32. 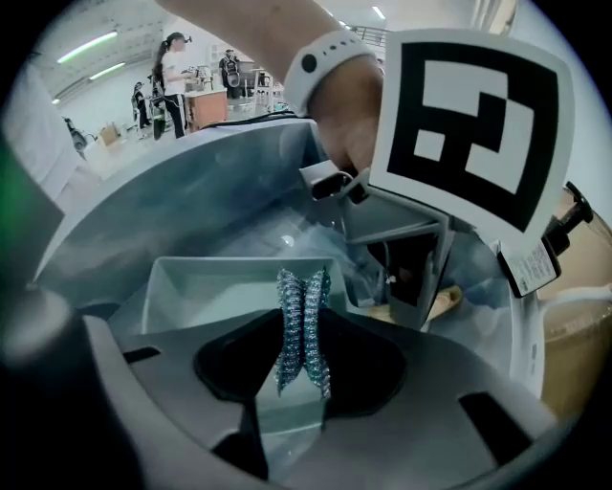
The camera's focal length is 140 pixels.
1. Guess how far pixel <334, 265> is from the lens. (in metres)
0.164m.
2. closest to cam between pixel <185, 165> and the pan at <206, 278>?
Pixel <185, 165>.
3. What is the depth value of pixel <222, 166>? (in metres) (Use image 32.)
0.129m.
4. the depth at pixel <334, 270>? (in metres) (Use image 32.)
0.163m.
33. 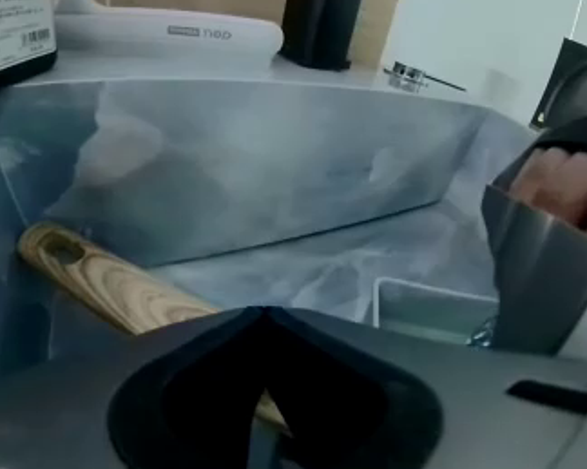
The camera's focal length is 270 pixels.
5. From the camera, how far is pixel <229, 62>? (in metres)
0.129m.
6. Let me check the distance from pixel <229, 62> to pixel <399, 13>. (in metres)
0.286m.
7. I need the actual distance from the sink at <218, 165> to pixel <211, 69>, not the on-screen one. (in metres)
0.053m.
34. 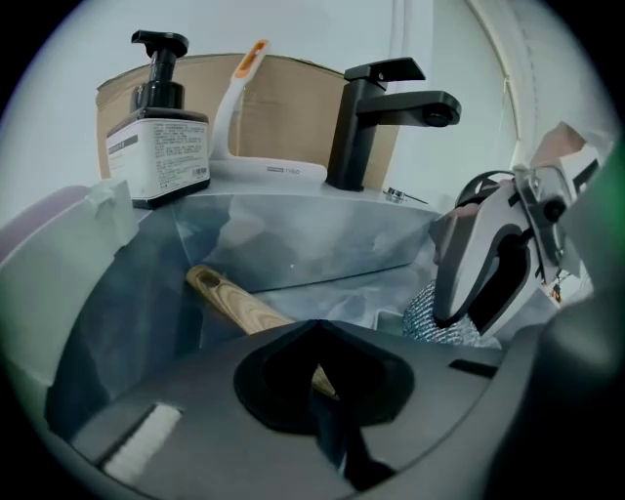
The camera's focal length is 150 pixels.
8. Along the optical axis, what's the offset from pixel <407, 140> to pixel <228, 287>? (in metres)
-0.158m.
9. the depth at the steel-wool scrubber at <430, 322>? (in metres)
0.102m.
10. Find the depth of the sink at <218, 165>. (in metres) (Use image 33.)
0.145m.
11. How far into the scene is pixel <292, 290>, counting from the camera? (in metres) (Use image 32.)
0.084m.
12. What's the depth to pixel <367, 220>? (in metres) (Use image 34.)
0.182m.
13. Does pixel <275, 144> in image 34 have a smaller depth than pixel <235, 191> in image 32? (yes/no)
No.
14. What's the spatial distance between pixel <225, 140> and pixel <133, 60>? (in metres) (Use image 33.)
0.066m.
